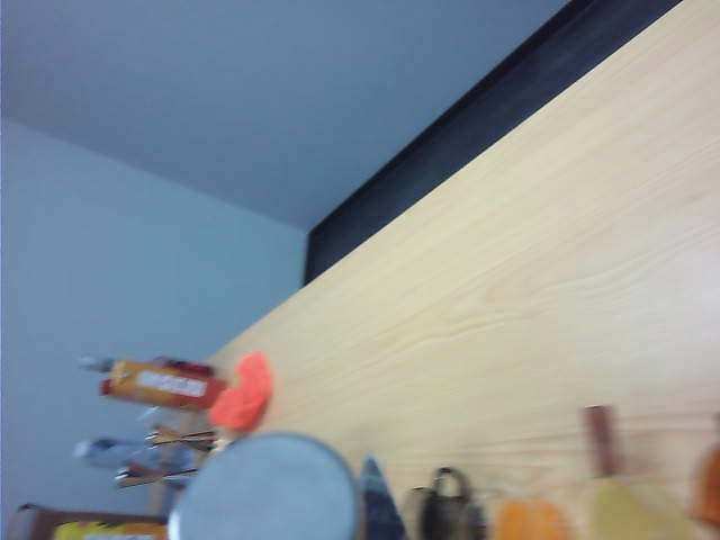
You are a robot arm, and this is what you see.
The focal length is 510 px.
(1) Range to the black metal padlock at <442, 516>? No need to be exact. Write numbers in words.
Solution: Seventeen inches
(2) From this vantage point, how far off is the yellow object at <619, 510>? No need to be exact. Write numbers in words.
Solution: Thirteen inches
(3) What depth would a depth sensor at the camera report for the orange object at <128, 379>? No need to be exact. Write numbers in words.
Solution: Forty inches
